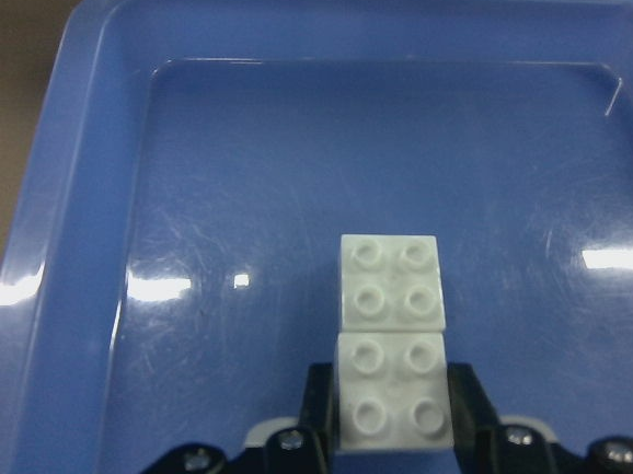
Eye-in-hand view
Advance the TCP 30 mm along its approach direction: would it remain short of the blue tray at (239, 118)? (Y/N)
Y.
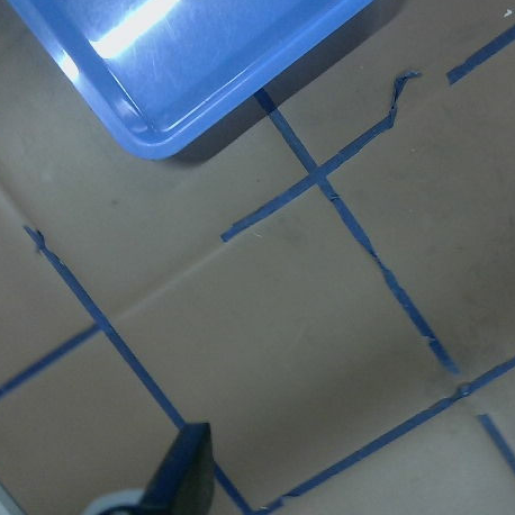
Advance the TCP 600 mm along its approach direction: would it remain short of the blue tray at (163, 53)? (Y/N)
N.
